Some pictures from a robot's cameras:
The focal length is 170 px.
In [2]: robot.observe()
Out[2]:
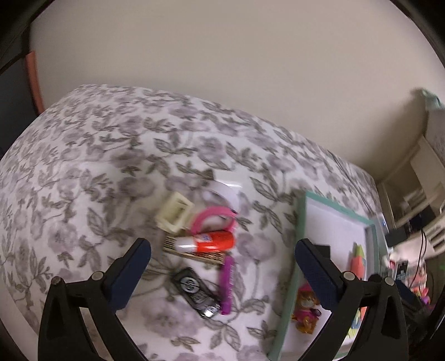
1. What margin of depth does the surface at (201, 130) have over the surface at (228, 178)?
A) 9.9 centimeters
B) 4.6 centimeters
A)
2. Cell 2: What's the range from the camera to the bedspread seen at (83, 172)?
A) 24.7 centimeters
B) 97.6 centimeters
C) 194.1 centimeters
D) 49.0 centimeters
A)
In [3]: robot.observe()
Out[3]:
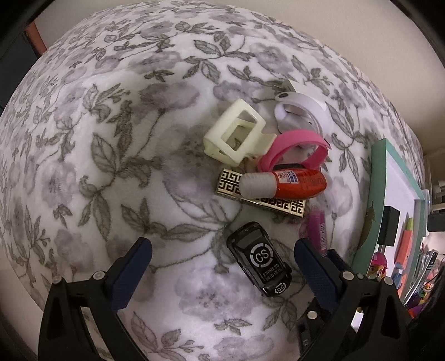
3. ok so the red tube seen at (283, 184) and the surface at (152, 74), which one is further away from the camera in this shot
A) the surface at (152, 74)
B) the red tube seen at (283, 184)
A)
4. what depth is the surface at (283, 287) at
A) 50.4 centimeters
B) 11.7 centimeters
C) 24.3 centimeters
B)
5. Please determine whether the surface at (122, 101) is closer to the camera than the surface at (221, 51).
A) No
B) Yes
B)
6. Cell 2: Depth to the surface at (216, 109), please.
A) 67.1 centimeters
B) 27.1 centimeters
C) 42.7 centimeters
C)
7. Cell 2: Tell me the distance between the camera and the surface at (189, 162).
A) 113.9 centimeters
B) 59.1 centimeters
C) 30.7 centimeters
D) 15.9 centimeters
C)
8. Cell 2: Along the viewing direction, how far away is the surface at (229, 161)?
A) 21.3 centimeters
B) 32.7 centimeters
B)
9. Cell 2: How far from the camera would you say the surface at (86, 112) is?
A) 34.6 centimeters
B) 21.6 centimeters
A)
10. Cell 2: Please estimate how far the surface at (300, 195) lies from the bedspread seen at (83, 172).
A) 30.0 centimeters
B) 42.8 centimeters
B)
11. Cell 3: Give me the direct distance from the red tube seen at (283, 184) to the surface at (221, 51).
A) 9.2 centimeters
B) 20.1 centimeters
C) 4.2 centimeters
B)
